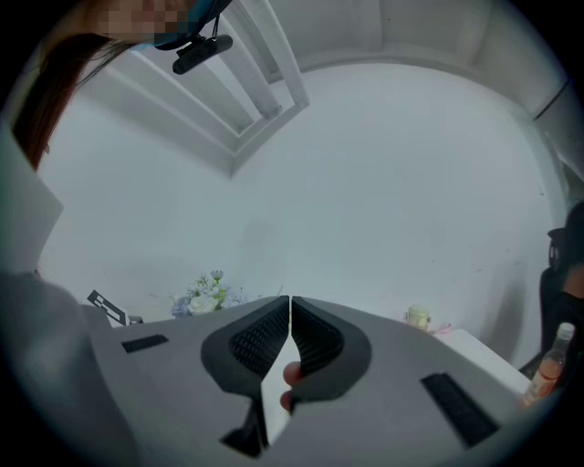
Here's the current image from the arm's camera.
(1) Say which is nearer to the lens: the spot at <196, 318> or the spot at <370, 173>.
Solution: spot at <196, 318>
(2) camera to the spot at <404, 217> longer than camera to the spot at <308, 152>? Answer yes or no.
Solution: No
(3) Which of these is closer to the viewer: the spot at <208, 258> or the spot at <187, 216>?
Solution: spot at <187, 216>
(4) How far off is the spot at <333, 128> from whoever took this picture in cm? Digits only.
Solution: 59.6
